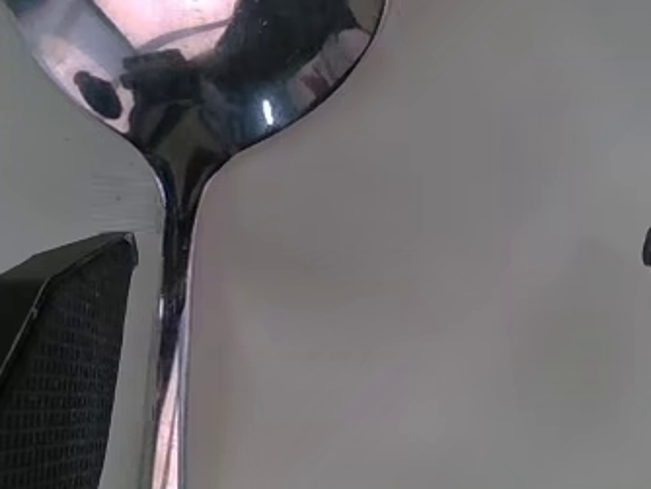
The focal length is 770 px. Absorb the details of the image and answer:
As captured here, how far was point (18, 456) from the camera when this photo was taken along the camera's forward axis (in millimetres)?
65

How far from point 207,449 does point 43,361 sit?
0.054 meters

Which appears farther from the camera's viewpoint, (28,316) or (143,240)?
(143,240)

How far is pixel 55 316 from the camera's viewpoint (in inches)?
2.91

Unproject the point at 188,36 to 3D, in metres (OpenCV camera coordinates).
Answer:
(-0.017, -0.026, 0.094)

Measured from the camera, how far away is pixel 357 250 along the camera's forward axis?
112mm

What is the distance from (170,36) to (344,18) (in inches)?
0.86

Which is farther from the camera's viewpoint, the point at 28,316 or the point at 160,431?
the point at 160,431

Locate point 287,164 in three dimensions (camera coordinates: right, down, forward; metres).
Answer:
(-0.005, -0.011, 0.107)

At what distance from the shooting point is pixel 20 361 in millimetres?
66

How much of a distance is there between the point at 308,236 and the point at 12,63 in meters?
0.047

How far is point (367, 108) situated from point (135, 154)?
0.033 meters

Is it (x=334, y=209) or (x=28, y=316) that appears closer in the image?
(x=28, y=316)

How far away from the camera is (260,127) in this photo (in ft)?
0.331

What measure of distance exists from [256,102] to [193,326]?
0.112ft

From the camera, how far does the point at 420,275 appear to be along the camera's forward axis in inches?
4.55

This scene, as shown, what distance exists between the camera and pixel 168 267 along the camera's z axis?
10.7 centimetres

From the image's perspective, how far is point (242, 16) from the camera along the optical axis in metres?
0.094

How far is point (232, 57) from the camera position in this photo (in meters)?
0.096

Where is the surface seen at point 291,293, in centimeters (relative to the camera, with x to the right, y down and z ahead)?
(-0.5, 0.7, 11.3)
